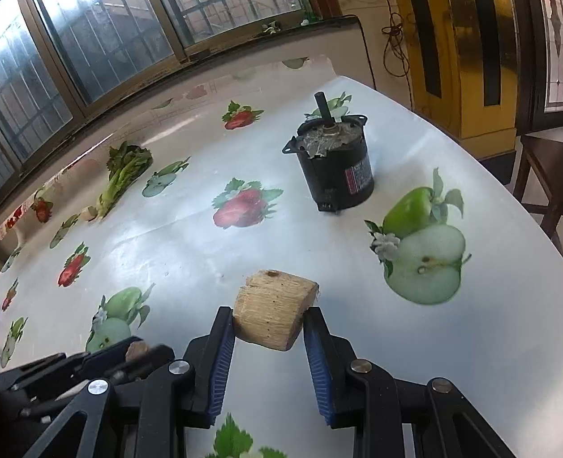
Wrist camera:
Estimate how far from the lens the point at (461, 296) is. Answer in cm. About 13.3 cm
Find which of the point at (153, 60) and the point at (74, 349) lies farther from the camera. The point at (153, 60)
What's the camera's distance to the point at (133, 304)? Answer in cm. About 21.9 cm
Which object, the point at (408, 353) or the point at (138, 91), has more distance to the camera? The point at (138, 91)
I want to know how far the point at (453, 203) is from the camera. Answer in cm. About 16.2 cm
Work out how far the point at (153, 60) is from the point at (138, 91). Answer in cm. About 25.0 cm
